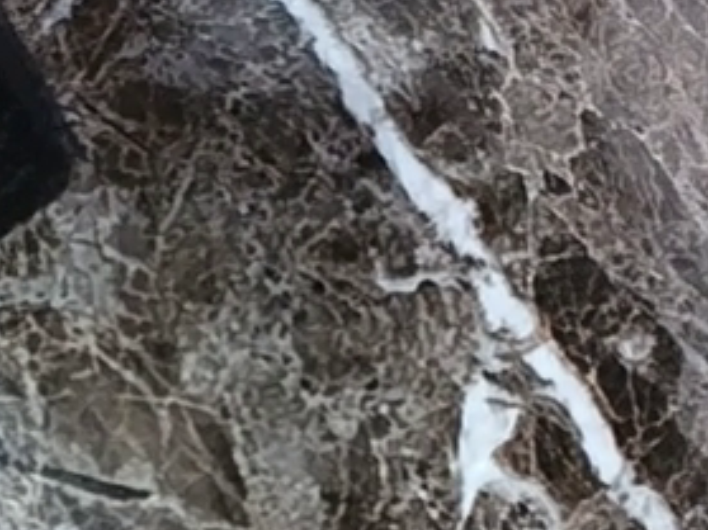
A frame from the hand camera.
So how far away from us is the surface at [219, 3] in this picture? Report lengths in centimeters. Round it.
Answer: Roughly 15 centimeters
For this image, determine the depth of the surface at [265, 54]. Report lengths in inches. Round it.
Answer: Roughly 6 inches
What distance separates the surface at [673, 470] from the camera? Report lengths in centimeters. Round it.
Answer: Roughly 13 centimeters
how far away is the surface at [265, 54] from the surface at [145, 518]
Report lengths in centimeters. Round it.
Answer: Roughly 8 centimeters
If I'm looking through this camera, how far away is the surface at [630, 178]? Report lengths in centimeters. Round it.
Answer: Roughly 14 centimeters
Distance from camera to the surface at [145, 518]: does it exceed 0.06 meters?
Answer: Yes
